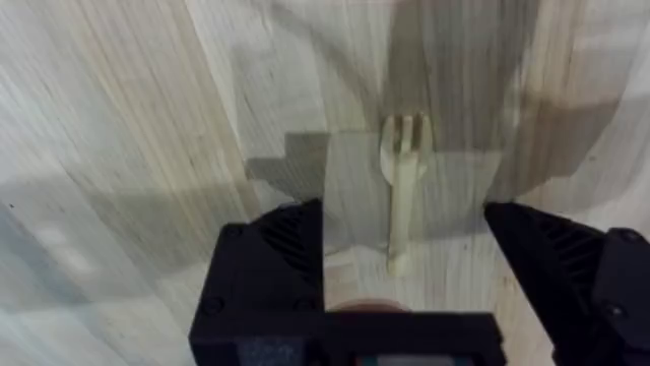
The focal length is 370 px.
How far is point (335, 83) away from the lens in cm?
16.4

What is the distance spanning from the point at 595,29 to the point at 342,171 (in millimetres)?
124

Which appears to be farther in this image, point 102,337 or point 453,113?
point 102,337

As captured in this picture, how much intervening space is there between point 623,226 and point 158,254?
28.2 centimetres

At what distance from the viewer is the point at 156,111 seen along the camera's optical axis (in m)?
0.170

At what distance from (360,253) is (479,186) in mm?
81

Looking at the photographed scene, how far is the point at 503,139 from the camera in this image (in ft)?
0.602

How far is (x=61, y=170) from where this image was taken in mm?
190

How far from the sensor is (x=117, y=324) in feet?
0.900

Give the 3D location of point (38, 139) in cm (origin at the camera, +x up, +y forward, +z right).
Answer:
(2.3, 17.8, -13.7)

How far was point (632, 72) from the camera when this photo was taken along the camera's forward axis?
0.164m

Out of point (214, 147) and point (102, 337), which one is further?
point (102, 337)

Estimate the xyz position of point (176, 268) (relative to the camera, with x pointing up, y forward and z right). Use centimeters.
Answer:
(-5.3, 23.8, -9.4)

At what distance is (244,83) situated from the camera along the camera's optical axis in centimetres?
16.3

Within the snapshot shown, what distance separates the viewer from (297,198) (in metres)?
0.204

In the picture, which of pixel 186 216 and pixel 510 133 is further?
pixel 186 216

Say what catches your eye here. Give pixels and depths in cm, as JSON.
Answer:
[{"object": "fork", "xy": [404, 183], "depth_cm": 19.9}]

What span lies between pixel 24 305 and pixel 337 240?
225 mm
